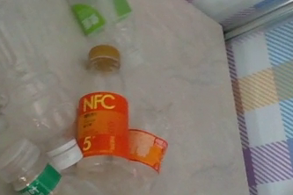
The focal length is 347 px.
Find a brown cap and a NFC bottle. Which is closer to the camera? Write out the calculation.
Brown cap: at (104, 56), depth ≈ 42.0 cm
NFC bottle: at (102, 124), depth ≈ 37.2 cm
Compare the depths: 37.2 < 42.0
Closer to the camera: NFC bottle
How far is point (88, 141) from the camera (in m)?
0.369
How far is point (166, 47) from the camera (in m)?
0.608
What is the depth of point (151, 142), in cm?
42.7
